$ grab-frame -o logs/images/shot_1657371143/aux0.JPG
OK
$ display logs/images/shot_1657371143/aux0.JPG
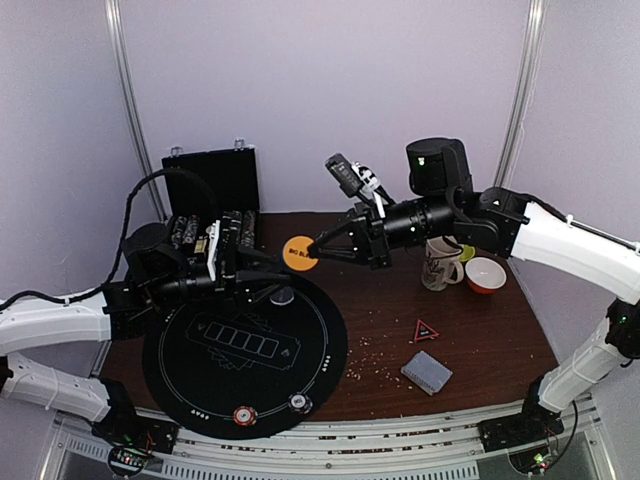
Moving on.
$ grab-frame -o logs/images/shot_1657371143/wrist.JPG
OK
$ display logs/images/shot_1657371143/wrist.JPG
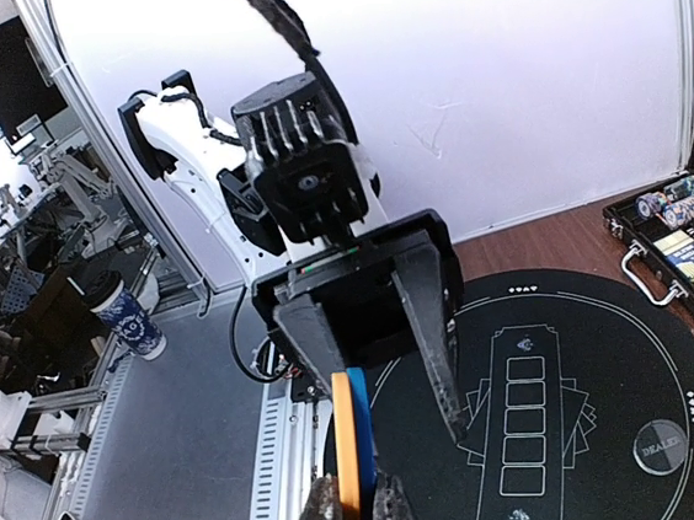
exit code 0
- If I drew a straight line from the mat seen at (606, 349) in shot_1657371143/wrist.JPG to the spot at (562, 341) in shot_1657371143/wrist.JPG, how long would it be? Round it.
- 6 cm
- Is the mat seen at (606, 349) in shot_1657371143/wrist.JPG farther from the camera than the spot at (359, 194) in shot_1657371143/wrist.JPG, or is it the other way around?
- the mat seen at (606, 349) in shot_1657371143/wrist.JPG
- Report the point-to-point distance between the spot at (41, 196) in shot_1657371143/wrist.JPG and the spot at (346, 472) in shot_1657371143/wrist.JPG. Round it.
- 406 cm
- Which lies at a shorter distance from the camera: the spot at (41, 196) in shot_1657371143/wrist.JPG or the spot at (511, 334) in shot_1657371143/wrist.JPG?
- the spot at (511, 334) in shot_1657371143/wrist.JPG
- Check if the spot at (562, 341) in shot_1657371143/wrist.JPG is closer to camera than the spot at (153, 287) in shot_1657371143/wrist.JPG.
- yep
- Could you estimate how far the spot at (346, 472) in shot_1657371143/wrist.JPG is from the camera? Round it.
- 8 cm
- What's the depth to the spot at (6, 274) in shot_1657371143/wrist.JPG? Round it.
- 237 cm
